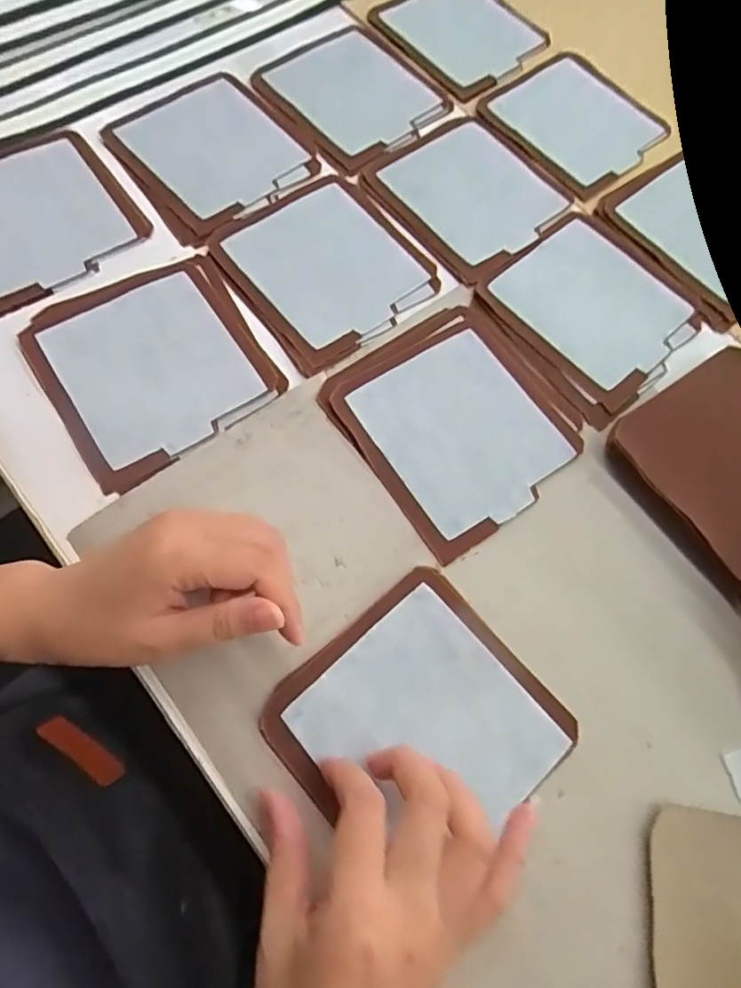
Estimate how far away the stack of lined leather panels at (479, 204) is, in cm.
42.0
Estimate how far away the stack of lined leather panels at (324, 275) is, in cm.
38.9
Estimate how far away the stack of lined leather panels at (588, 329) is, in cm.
39.4
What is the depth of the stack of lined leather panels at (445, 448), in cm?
35.2
